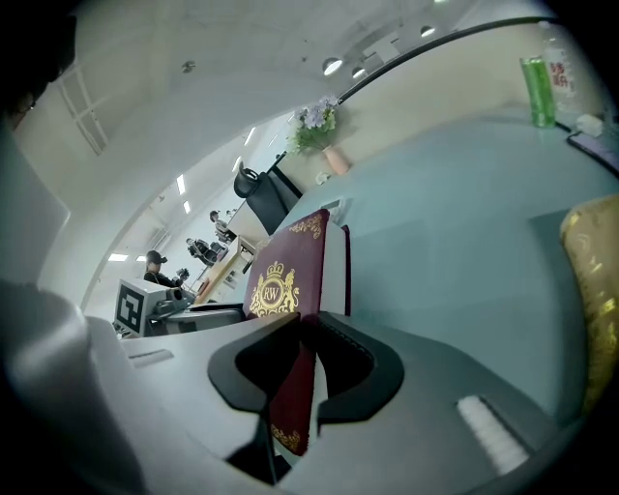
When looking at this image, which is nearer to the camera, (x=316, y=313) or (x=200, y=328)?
(x=316, y=313)

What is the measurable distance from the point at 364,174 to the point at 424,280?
407 mm

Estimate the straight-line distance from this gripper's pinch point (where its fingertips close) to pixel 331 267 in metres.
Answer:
0.04

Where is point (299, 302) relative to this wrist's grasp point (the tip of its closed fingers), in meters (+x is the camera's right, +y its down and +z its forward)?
(-0.003, -0.002, 0.007)

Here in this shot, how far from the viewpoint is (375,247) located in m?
0.22

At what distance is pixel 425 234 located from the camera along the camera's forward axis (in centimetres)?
17.1

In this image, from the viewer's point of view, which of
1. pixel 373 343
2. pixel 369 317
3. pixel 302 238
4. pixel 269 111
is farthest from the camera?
pixel 269 111

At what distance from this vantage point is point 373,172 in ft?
1.34

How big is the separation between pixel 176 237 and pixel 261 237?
4.70m

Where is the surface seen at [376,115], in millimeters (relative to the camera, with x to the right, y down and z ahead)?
(237, -452, 403)

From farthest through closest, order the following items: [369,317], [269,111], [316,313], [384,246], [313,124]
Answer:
[269,111], [313,124], [384,246], [369,317], [316,313]

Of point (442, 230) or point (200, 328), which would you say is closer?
point (200, 328)

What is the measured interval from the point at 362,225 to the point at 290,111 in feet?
15.15

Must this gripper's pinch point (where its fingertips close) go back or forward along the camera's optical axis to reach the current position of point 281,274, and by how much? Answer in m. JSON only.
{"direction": "forward", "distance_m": 0.027}

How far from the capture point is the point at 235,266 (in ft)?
3.92

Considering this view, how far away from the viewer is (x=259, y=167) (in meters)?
5.14

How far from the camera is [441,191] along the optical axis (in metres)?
0.19

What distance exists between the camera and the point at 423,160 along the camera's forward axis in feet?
0.90

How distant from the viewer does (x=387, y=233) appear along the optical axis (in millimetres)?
222

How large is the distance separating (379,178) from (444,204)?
21.8 centimetres

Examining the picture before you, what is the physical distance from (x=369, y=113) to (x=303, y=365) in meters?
0.68

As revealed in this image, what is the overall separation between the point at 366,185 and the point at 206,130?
2973mm

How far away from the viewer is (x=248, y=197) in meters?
1.04

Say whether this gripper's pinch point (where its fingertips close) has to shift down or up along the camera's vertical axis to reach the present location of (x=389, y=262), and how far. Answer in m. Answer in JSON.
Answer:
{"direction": "up", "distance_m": 0.022}

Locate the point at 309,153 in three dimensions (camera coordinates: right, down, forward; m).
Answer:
(-0.011, -0.427, 0.650)

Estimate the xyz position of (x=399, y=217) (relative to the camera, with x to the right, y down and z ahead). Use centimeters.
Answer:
(15.2, -4.0, 22.5)

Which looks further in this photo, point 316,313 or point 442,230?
point 442,230
